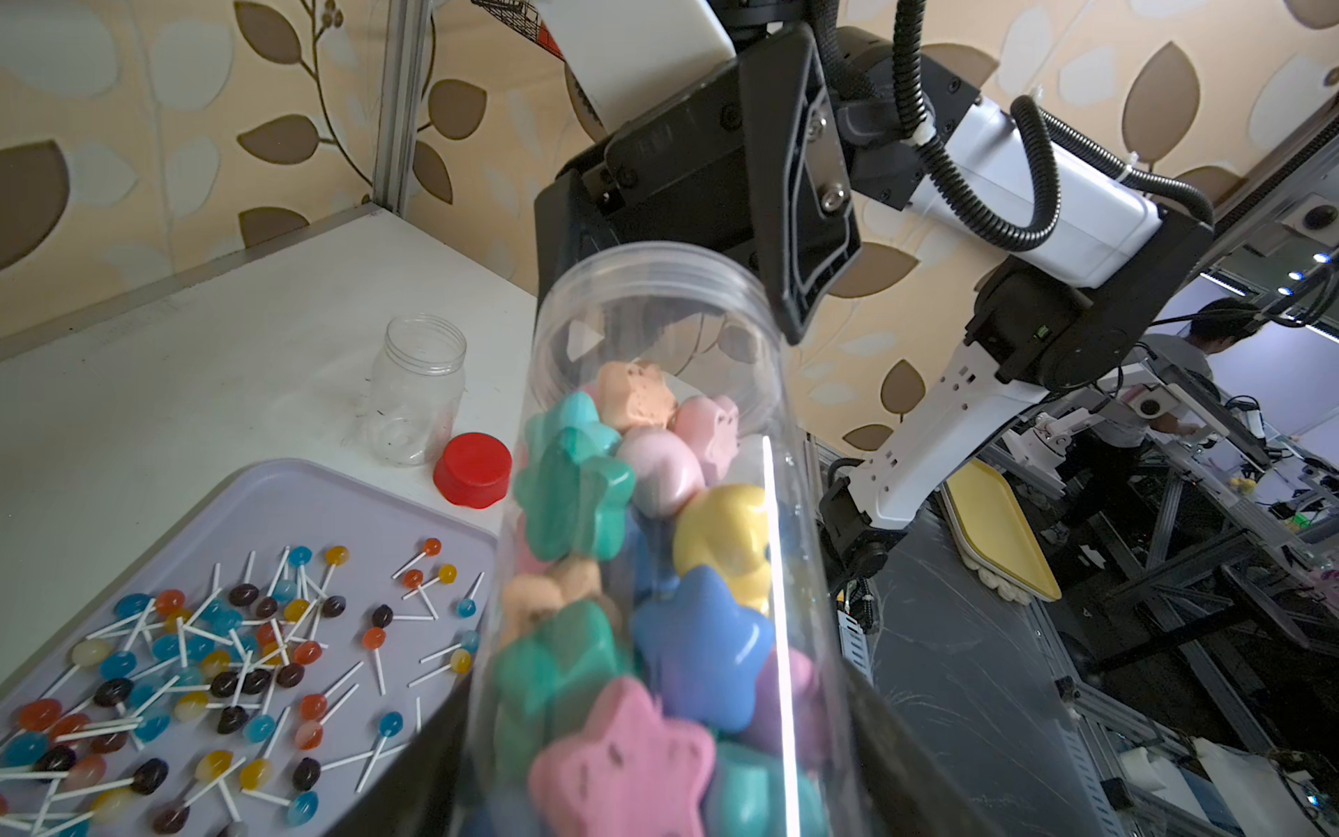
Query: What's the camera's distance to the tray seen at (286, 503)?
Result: The camera is 38 centimeters from the tray seen at (286, 503).
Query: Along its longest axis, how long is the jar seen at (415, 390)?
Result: It's about 14 centimeters long.
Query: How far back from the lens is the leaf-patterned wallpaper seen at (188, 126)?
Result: 44 centimeters.
